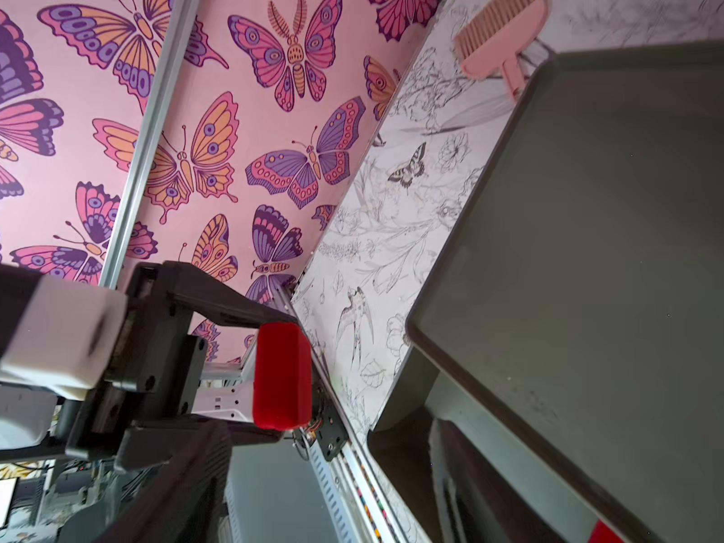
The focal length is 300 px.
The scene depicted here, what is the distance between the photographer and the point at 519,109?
21.5 cm

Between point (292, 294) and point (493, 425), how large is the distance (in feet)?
2.10

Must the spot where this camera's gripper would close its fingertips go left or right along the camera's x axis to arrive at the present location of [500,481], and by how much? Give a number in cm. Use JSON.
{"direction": "right", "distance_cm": 4.2}

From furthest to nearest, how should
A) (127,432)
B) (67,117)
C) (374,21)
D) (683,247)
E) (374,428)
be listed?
(374,21), (67,117), (374,428), (683,247), (127,432)

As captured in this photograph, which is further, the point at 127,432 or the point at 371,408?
the point at 371,408

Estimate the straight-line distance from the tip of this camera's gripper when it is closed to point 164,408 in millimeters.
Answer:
126

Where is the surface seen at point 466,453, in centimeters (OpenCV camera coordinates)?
(2.6, 4.3, 8.2)

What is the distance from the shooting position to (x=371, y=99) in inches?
27.09

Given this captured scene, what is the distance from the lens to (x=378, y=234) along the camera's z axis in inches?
23.55

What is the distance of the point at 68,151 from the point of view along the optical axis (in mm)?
457

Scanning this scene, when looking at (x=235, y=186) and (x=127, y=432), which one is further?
(x=235, y=186)

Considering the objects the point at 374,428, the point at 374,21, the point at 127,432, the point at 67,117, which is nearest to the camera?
the point at 127,432

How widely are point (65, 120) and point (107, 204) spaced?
139 millimetres

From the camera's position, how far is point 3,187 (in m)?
0.43

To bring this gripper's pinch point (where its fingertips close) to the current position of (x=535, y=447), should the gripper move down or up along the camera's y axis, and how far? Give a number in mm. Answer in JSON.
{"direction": "down", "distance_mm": 38}

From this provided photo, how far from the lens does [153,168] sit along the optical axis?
533mm

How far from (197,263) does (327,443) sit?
46.1 centimetres

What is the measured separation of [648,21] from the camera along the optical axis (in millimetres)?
363

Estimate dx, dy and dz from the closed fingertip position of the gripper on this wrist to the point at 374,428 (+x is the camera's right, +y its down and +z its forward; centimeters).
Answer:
(2.0, 7.5, 16.9)

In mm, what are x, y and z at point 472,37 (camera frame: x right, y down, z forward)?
(178, -360, 519)

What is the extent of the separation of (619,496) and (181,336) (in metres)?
0.23

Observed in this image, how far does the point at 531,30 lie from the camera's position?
1.471 feet

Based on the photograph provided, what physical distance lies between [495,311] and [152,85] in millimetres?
577

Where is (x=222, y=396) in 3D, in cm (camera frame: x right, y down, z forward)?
(-22.1, 18.3, 46.3)

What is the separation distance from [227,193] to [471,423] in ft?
1.94

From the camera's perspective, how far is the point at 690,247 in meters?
0.15
